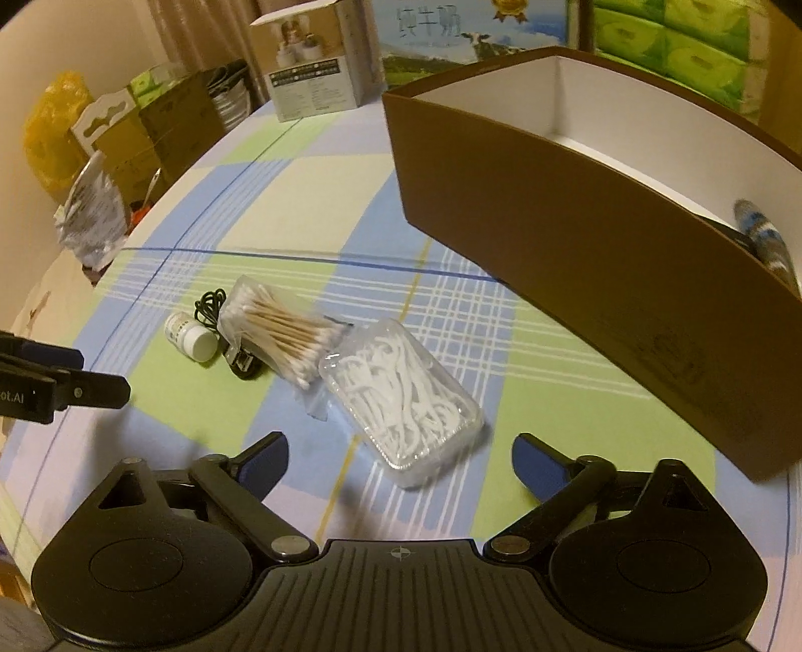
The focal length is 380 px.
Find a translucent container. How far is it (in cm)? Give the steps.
Pixel: (407, 406)
Edges: (361, 431), (439, 363)
Apparent size = √((439 − 361)² + (431 − 363)²) = 103 px
True size ≈ 5.4 cm
Distance from the camera = focal length × true size ÷ apparent size = 380 × 5.4 ÷ 103 = 19.9 cm
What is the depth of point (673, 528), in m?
0.052
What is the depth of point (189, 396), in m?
0.247
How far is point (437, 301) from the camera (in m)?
0.261
